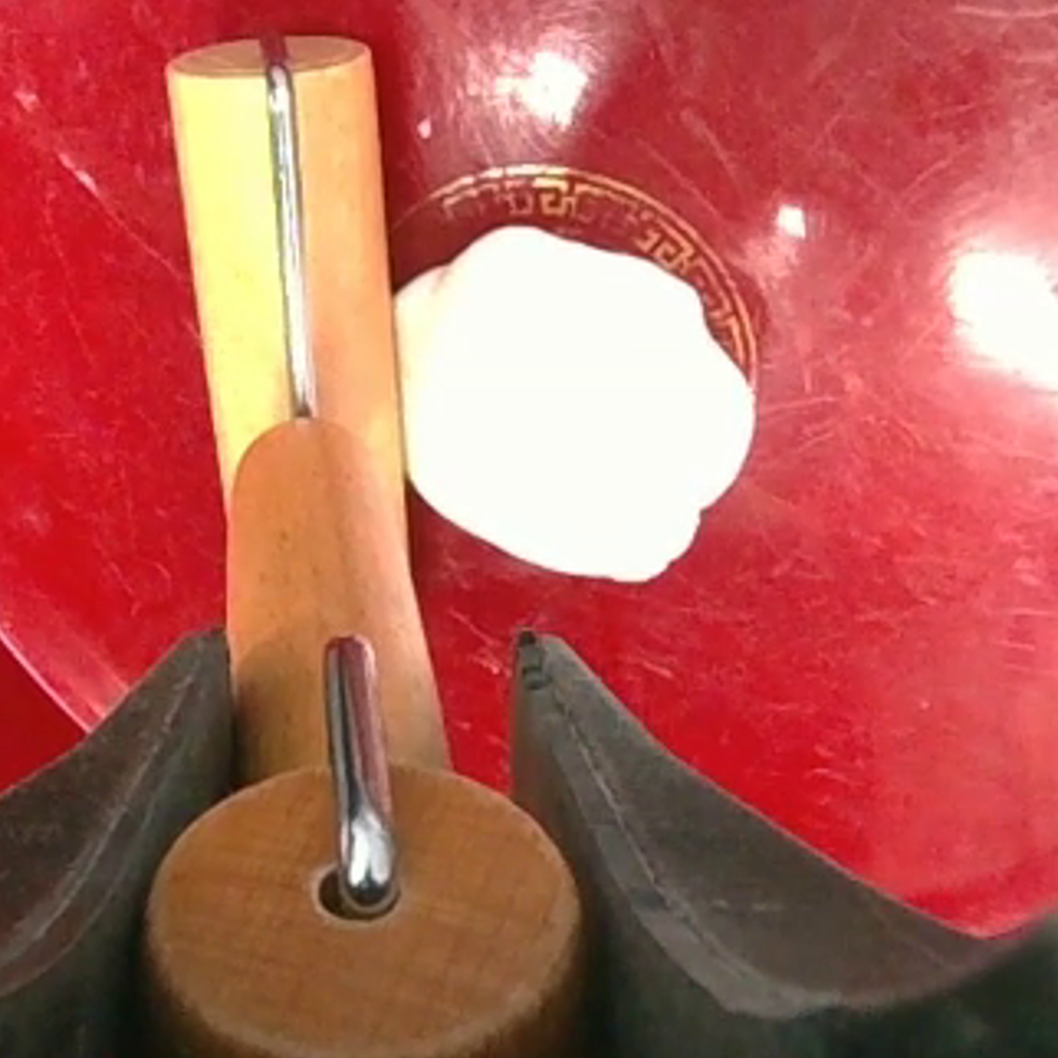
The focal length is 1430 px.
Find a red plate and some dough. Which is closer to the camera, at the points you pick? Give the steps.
Red plate: at (977, 4), depth ≈ 19.5 cm
Dough: at (579, 415), depth ≈ 23.6 cm
Comparison: 19.5 < 23.6
Closer: red plate
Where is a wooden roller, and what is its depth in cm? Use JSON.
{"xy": [366, 1039], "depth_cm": 8.1}
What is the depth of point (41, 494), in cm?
28.6
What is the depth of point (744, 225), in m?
0.220
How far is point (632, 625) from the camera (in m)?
0.261
